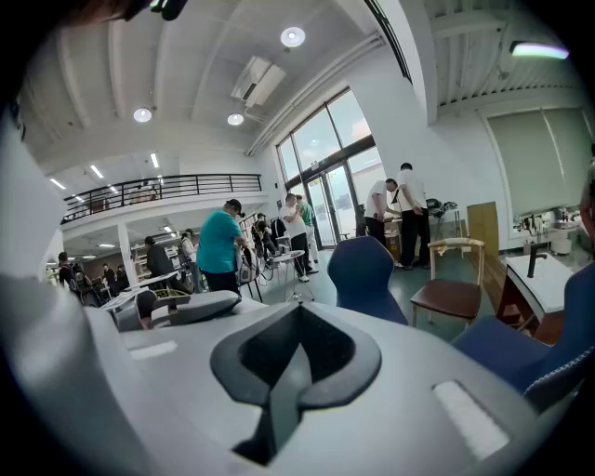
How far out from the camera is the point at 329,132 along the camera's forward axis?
3362 millimetres

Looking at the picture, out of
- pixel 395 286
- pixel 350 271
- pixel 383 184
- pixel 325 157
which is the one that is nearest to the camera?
pixel 350 271

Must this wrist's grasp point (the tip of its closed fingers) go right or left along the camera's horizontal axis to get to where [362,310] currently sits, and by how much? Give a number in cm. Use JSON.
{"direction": "right", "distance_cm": 37.1}

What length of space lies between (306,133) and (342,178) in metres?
2.00

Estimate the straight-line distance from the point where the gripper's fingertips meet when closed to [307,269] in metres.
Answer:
2.53

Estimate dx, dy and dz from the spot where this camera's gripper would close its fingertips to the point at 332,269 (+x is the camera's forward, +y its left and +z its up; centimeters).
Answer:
(78.7, -21.8, -17.4)

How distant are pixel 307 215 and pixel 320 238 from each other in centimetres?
151.7

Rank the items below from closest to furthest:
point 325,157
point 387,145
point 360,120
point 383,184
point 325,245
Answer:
point 383,184 → point 387,145 → point 360,120 → point 325,157 → point 325,245

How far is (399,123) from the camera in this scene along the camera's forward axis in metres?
1.97

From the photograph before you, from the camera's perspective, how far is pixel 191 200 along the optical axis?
3.64 meters

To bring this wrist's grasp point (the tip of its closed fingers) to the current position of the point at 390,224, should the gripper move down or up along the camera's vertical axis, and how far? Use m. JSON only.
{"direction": "up", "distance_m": 0.235}

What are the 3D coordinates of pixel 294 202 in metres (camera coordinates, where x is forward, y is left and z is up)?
(2.371, 0.102, 0.556)

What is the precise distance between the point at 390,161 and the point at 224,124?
219.12 inches

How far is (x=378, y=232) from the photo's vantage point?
206.1 cm

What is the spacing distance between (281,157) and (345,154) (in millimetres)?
2629

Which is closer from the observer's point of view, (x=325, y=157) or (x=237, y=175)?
(x=325, y=157)

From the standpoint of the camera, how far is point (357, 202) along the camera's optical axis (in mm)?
3323

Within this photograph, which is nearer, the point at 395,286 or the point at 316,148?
the point at 395,286

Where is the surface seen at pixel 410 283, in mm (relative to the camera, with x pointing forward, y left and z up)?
(1446, -1381, -609)

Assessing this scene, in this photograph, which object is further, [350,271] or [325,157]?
[325,157]

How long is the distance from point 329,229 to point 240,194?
331.7 centimetres

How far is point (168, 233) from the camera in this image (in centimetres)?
402.4

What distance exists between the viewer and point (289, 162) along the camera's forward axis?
15.226ft

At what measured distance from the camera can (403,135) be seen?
2.00 meters

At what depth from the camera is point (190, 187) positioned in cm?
377.4

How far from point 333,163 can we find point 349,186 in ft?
2.55

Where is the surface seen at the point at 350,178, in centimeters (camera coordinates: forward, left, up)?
(329.3, -127.9, 142.7)
